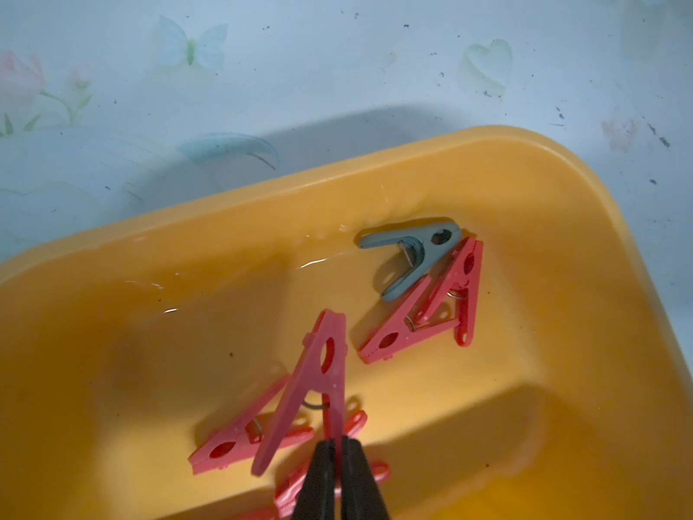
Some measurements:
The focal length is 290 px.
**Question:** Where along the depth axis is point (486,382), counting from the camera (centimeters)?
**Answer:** Its depth is about 16 cm.

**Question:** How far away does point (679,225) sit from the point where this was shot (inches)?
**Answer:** The depth is 8 in.

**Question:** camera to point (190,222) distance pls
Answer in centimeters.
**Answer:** The depth is 10 cm.

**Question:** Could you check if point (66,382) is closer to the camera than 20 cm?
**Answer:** yes

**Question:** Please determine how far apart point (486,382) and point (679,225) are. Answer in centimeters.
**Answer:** Just about 18 cm.

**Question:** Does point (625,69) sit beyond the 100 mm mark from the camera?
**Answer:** yes

